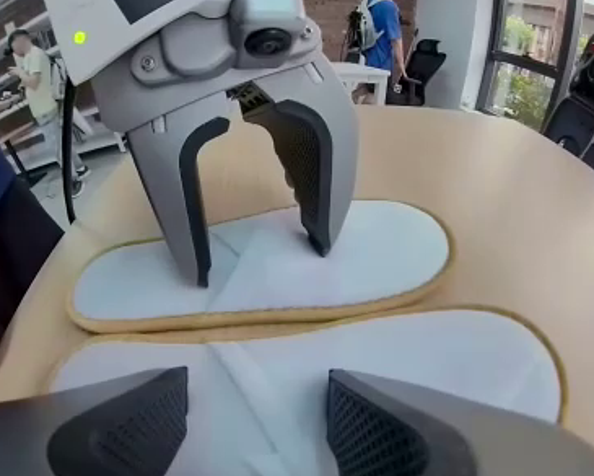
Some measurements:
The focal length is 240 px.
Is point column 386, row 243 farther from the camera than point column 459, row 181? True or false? false
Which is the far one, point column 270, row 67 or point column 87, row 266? point column 87, row 266
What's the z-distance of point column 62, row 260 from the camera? 15.5 centimeters
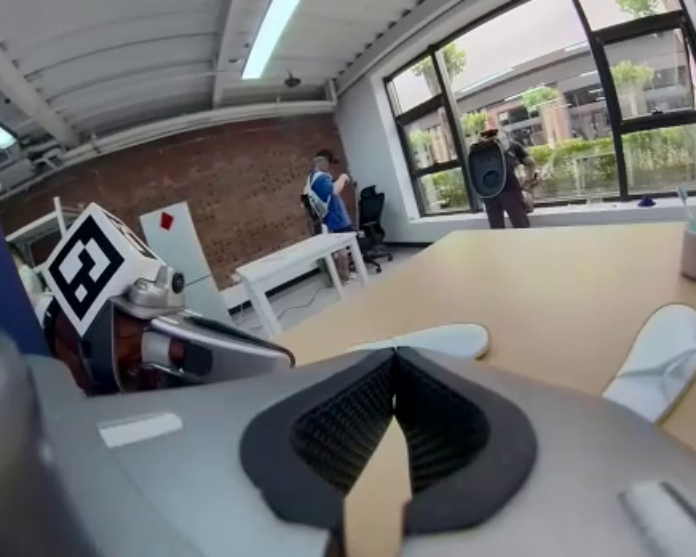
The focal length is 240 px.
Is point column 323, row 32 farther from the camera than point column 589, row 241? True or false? true
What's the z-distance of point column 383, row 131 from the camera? 271.6 centimeters
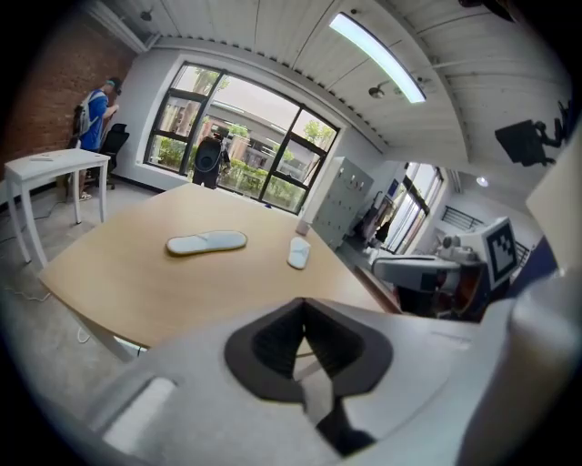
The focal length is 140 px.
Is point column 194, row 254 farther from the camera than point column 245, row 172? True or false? false
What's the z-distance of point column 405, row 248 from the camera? 481.3 centimeters
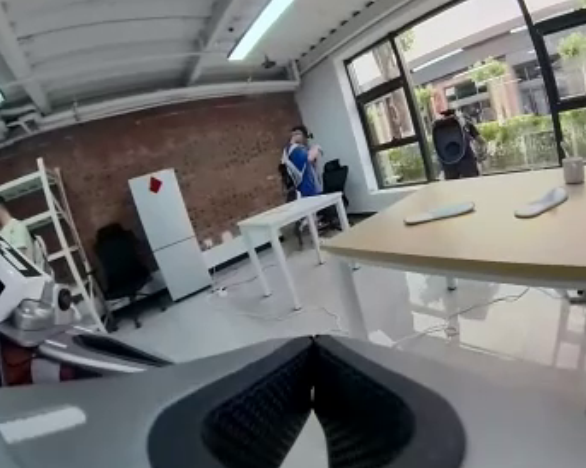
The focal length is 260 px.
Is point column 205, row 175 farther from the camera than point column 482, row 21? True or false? true
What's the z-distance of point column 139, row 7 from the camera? 148.2 centimeters
